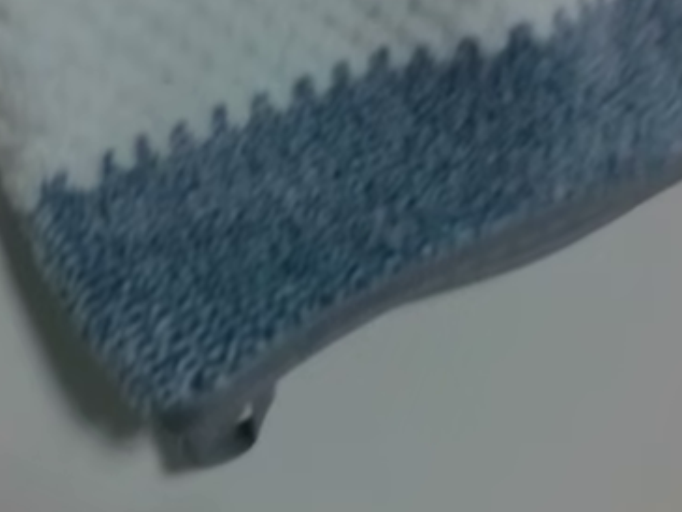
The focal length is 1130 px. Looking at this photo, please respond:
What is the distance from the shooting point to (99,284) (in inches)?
7.55

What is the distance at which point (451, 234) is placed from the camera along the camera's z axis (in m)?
0.217

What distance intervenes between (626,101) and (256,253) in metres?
0.081

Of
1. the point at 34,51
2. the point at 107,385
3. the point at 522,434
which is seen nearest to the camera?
the point at 34,51

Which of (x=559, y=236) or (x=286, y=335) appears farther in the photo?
(x=559, y=236)

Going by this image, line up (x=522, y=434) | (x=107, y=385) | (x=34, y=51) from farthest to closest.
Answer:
(x=522, y=434) → (x=107, y=385) → (x=34, y=51)

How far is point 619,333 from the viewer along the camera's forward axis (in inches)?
11.35

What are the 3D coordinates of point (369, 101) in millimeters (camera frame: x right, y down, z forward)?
(5, -28, 207)

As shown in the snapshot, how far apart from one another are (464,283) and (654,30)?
6.4cm

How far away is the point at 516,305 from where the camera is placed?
0.882 ft

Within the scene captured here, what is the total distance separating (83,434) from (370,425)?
68 millimetres

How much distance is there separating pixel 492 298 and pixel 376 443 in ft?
0.141

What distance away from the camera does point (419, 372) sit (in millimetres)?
261

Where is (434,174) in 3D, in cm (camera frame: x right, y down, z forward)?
(1.7, -1.5, 21.5)

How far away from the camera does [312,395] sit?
0.249 m

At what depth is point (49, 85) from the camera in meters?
0.186

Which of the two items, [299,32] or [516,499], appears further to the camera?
[516,499]

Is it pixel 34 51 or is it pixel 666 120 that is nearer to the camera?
pixel 34 51

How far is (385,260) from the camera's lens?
0.697 ft

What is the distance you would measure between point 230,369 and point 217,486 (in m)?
0.056

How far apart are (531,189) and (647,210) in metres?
0.067

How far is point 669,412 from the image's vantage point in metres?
0.307

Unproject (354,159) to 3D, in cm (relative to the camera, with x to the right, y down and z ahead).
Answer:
(0.2, -1.7, 20.8)
